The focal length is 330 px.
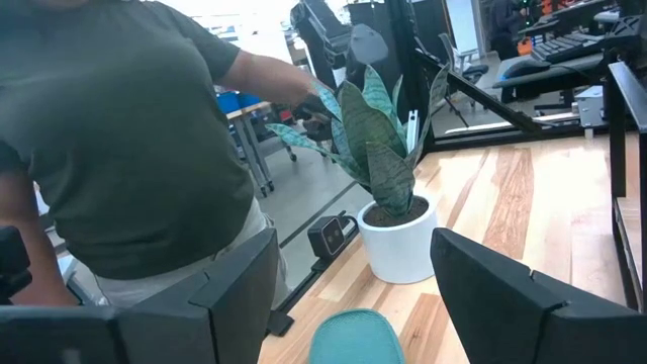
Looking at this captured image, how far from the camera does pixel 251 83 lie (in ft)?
2.06

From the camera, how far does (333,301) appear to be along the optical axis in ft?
1.28

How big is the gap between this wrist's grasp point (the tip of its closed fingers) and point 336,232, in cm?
37.7

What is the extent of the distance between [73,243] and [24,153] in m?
0.13

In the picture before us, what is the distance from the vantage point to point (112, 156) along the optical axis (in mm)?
418

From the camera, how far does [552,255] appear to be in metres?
0.35

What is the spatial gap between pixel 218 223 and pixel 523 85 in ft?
3.14

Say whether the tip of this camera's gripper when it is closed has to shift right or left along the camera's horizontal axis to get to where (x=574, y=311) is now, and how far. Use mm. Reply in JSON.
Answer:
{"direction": "right", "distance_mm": 33}

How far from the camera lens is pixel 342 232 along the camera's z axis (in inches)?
19.44

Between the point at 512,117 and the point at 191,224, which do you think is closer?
the point at 191,224

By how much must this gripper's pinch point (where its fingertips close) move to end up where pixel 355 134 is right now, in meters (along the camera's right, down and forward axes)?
(0.018, -0.065, 0.201)

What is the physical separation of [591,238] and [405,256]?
20.5 centimetres

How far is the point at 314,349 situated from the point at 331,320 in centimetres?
3.0

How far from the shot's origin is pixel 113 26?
0.43 meters

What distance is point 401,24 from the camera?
2.317 ft

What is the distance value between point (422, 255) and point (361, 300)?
0.09 m

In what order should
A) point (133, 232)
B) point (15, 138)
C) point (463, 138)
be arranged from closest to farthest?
point (15, 138) → point (133, 232) → point (463, 138)

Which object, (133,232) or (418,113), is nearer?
(133,232)

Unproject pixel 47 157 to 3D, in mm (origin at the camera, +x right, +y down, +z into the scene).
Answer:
(-334, -32, 390)

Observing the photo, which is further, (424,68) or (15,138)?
(424,68)

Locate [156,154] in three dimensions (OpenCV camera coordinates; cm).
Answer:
(-23.1, -4.0, 44.7)

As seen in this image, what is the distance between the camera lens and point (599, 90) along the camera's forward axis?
0.62 meters

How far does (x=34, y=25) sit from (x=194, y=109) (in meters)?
0.20

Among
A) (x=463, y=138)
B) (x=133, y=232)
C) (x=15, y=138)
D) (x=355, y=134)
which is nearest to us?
(x=355, y=134)

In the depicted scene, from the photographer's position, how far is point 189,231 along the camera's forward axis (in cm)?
48.8

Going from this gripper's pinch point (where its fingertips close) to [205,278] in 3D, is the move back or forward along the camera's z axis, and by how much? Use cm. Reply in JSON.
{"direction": "back", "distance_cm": 4.0}

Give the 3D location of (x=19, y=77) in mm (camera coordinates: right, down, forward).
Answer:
(-354, -124, 377)
